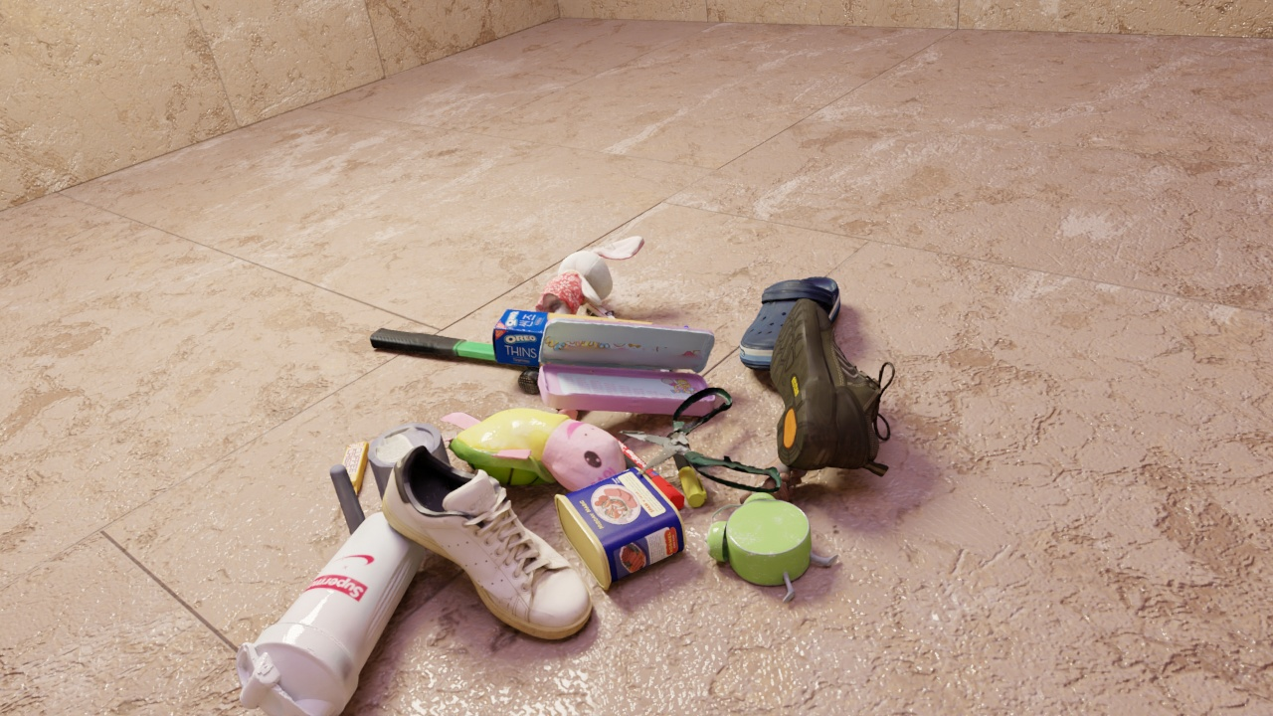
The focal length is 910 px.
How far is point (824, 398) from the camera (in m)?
0.944
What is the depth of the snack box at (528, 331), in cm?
119.7
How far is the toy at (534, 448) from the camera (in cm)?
102.7
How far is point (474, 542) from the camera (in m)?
0.816
